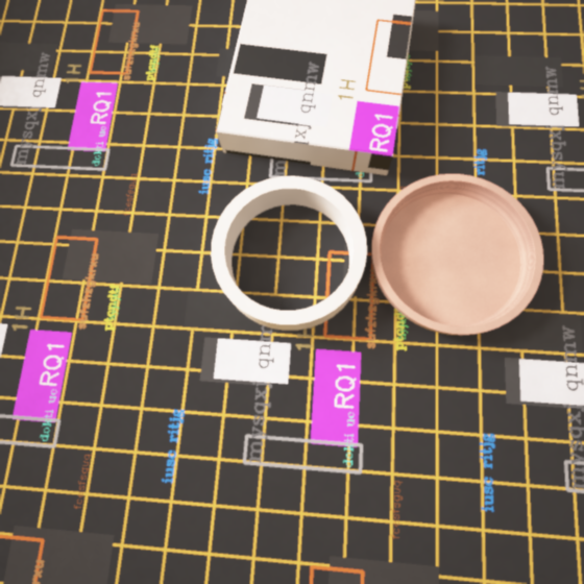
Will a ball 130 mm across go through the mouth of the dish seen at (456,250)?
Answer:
Nope.
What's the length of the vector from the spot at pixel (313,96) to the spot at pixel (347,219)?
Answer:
85 mm.
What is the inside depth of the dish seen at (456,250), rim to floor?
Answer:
13 mm.
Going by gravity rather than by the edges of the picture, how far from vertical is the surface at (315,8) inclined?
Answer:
90°.
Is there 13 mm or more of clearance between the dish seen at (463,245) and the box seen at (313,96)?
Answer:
Yep.
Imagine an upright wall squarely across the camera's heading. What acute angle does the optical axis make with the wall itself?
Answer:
13°.
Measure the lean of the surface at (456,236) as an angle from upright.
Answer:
90°.
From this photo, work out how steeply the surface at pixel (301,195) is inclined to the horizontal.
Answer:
90°.
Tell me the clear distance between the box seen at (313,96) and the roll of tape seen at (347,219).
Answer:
22 mm.
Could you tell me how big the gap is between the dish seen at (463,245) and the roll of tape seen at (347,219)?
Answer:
4 mm.
